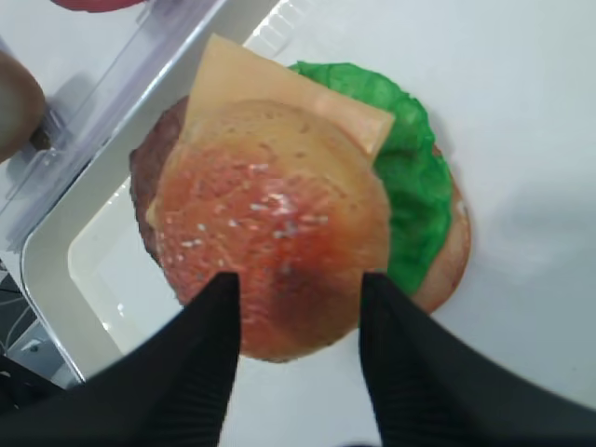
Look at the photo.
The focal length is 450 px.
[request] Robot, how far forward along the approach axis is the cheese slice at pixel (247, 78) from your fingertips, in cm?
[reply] 7.6 centimeters.
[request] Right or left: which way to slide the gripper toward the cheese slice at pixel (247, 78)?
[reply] Left.
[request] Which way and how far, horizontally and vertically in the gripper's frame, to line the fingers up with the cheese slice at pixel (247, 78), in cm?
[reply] 1.9 centimeters left, 5.1 centimeters up.
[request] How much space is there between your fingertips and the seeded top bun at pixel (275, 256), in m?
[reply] 0.014 meters.
